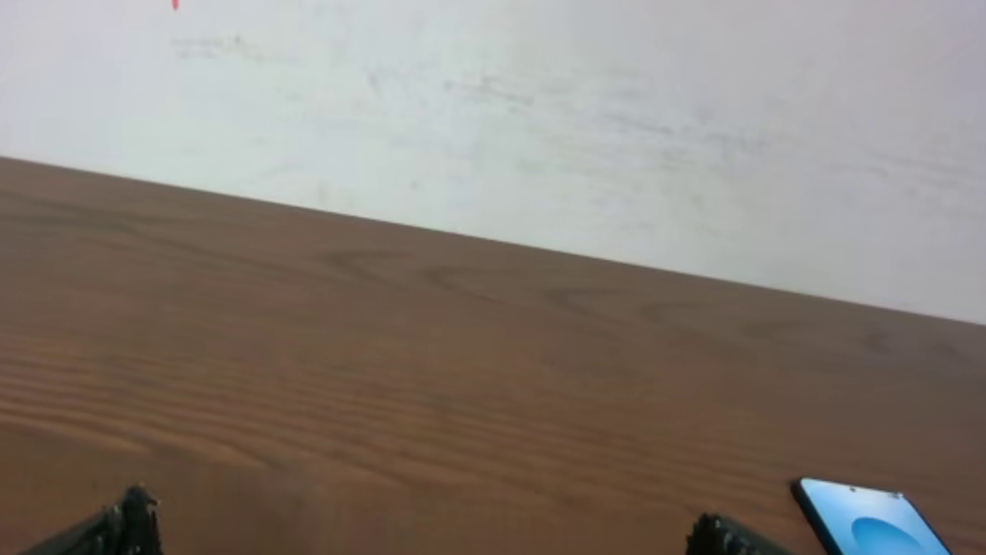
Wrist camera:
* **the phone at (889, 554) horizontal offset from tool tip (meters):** 0.263 to the right
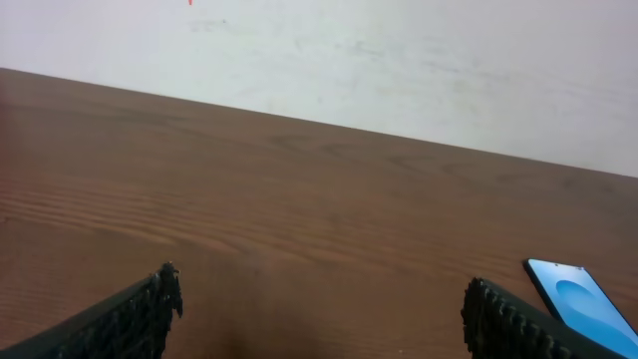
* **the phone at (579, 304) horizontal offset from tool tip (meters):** 0.264 to the right
